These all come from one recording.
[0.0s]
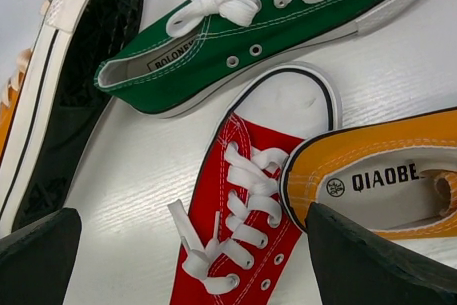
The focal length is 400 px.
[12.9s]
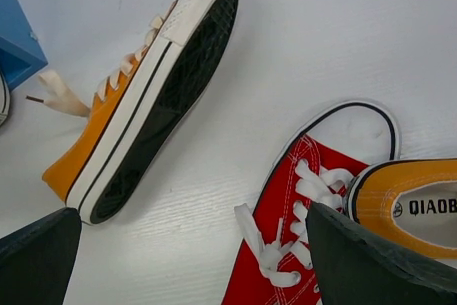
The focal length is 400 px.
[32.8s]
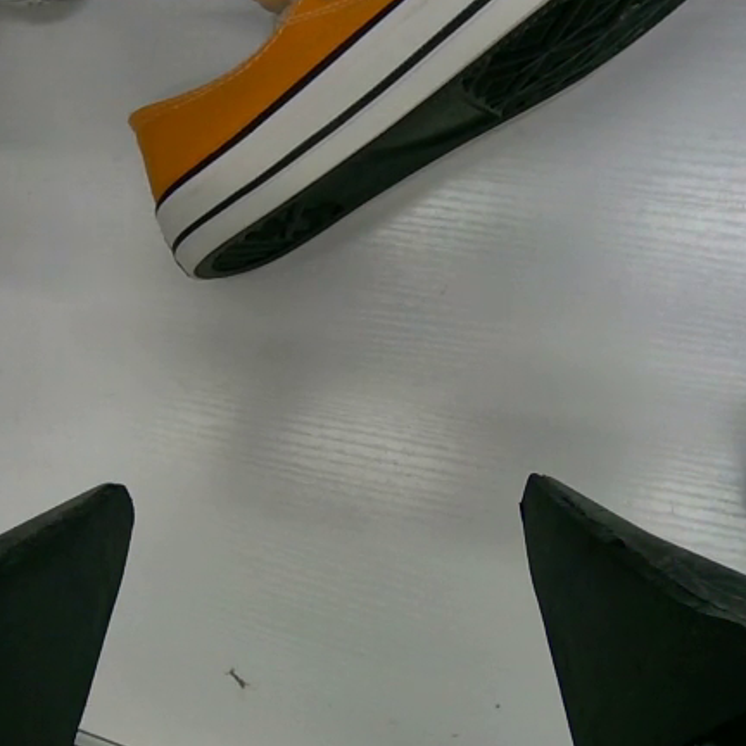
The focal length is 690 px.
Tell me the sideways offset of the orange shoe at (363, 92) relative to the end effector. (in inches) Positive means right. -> +0.4
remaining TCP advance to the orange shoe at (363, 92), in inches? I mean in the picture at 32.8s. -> 4.5
